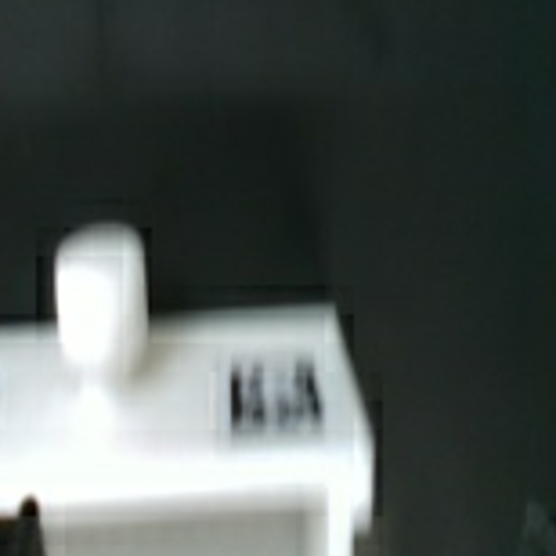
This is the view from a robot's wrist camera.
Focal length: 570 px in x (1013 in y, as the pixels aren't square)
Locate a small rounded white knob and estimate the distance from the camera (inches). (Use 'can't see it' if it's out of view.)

(99, 305), 5 inches

